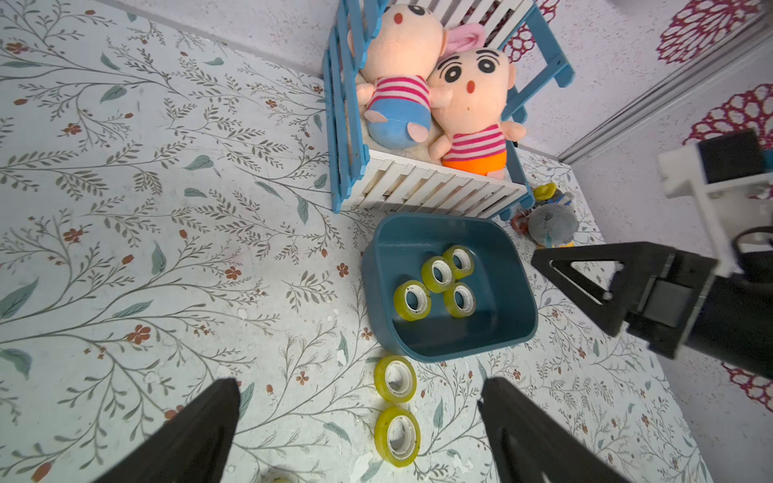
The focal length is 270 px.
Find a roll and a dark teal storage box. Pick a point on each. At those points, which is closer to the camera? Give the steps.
Roll: pixel (395, 435), depth ≈ 29.9 cm
Dark teal storage box: pixel (412, 237), depth ≈ 40.2 cm
Compare the depths: 29.9 < 40.2
Answer: roll
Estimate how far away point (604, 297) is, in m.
0.247
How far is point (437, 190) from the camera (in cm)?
39.5
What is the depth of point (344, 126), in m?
0.368
